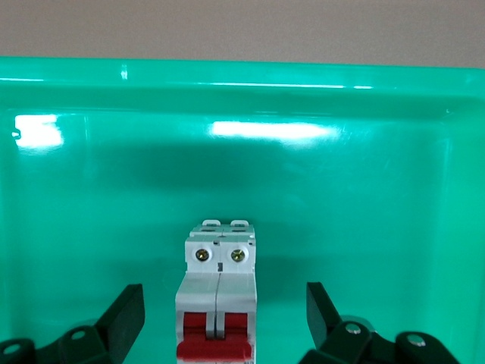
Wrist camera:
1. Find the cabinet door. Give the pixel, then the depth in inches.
I don't see any cabinet door in this image.
2. Work out how far the gripper fingertips are from the breaker. Report lengths in inches.
1.4in
